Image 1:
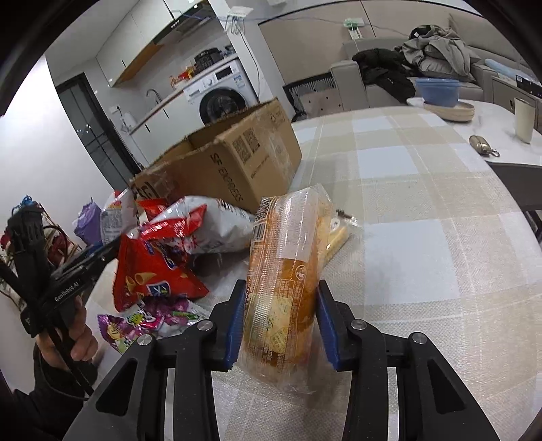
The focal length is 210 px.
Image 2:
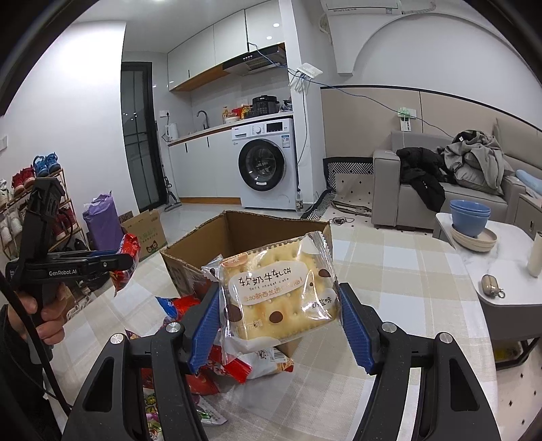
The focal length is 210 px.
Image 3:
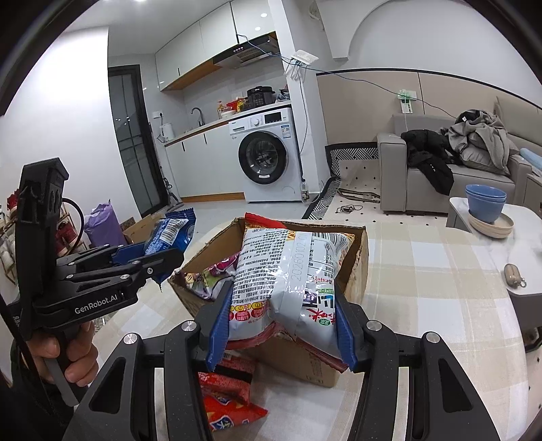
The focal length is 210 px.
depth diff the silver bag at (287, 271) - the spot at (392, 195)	-134.2 cm
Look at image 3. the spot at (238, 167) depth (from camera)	239.9 cm
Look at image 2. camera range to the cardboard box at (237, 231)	41.2 cm
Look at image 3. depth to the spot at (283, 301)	9.6 cm
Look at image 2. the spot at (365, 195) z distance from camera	236.6 cm
